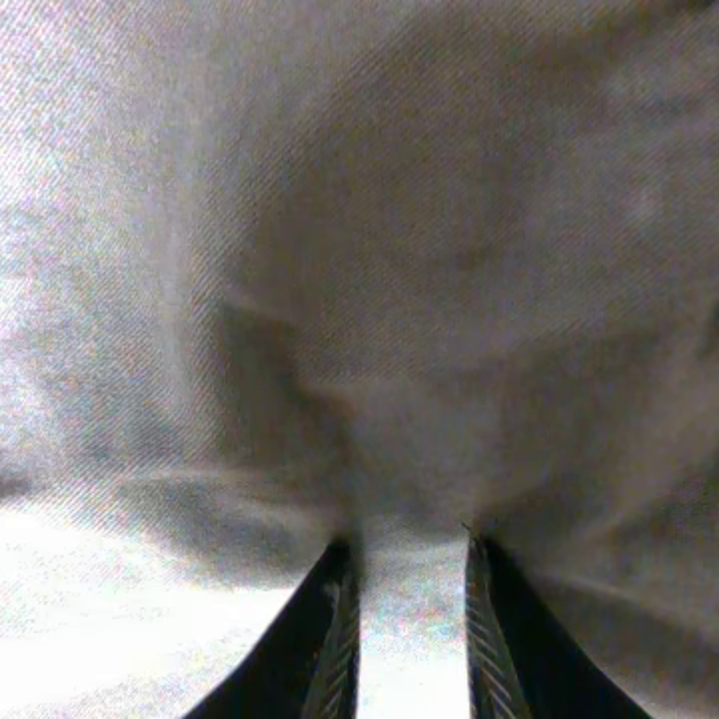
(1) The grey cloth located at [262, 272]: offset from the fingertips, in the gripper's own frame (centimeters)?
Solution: Move 1.9 cm to the left, 4.6 cm up and 0.8 cm forward.
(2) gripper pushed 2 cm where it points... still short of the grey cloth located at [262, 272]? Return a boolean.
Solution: False
